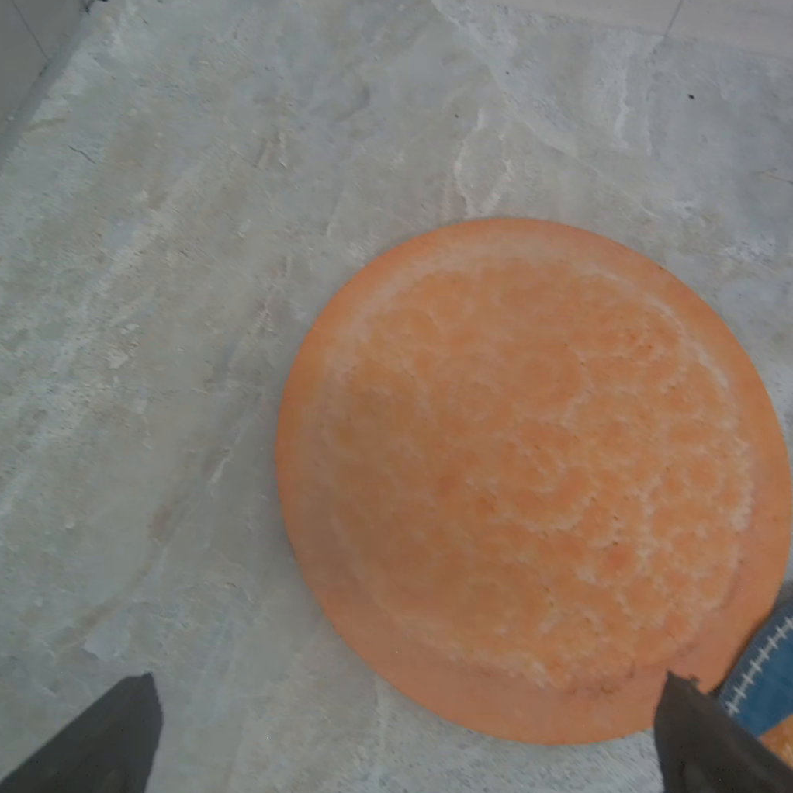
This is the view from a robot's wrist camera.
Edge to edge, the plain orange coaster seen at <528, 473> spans 204 millimeters.
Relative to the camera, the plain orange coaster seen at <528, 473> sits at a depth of 204 millimeters.
